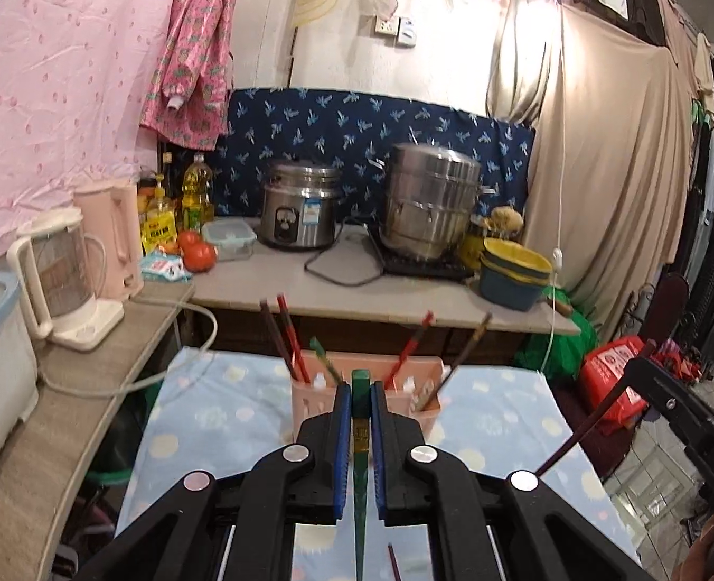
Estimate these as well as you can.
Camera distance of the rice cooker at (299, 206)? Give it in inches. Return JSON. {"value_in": 35}
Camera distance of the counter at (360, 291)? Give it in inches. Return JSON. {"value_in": 32}
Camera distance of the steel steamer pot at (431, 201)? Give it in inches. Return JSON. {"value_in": 33}
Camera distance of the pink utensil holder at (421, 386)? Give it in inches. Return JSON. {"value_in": 17}
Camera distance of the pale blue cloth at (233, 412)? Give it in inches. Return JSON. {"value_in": 18}
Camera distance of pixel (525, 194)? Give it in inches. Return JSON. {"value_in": 43}
